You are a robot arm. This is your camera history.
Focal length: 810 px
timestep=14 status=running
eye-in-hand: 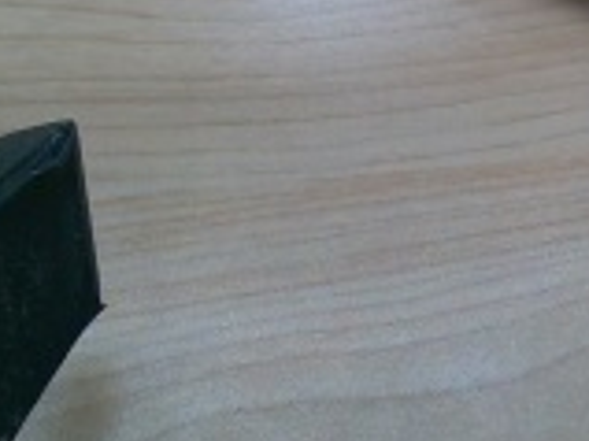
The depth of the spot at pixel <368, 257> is 126 millimetres.
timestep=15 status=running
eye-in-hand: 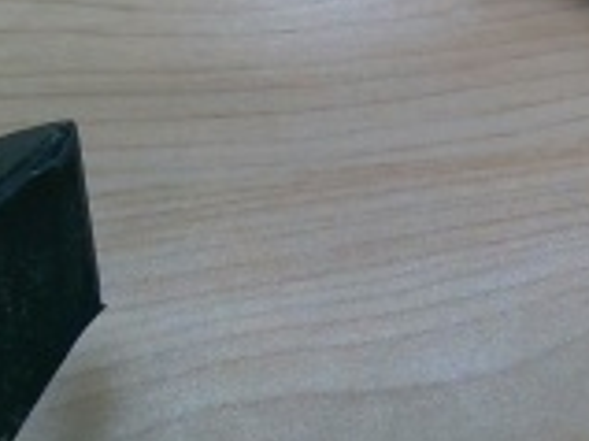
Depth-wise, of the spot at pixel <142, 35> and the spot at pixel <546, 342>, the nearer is the spot at pixel <546, 342>.
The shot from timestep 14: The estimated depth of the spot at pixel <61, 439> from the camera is 108 millimetres.
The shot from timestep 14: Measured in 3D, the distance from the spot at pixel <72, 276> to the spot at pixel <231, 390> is 36 millimetres.
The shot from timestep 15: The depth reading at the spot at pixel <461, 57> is 149 millimetres.
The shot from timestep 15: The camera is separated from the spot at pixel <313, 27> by 148 millimetres.
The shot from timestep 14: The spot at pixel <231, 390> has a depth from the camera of 113 millimetres.
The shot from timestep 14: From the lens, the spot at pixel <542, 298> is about 125 millimetres away.
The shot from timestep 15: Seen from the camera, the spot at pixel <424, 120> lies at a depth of 140 millimetres.
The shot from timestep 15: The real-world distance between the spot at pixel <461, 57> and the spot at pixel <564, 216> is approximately 37 millimetres.
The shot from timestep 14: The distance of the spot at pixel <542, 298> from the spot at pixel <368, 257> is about 28 millimetres.
